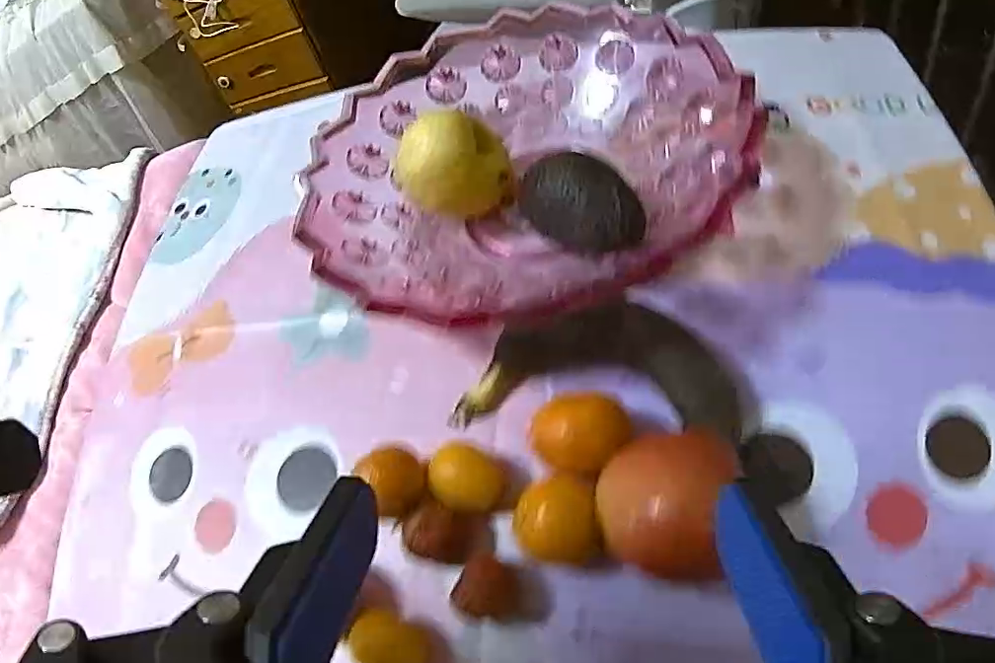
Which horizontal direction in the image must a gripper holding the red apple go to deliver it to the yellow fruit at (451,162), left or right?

left

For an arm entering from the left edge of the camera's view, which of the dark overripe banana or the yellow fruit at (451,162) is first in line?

the yellow fruit

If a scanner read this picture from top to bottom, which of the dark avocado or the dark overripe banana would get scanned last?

the dark overripe banana

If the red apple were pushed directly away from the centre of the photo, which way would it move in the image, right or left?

right

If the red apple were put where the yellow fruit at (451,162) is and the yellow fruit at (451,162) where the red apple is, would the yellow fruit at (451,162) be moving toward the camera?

yes

